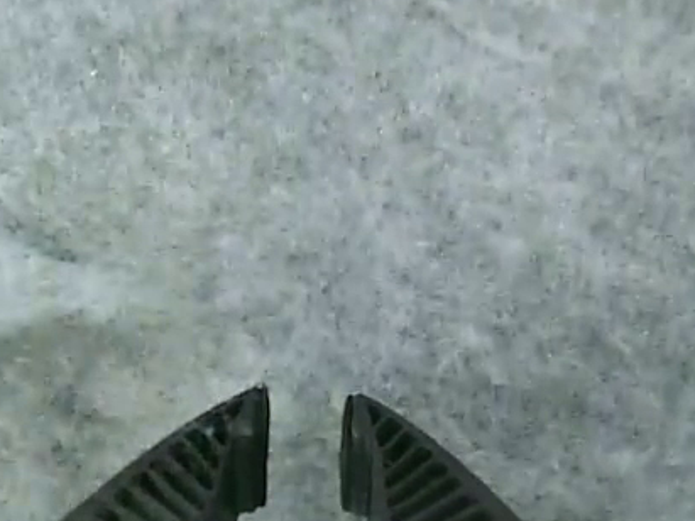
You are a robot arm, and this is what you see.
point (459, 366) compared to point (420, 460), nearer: point (420, 460)
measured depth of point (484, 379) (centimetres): 14.4
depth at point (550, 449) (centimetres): 14.1
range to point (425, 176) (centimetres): 15.0
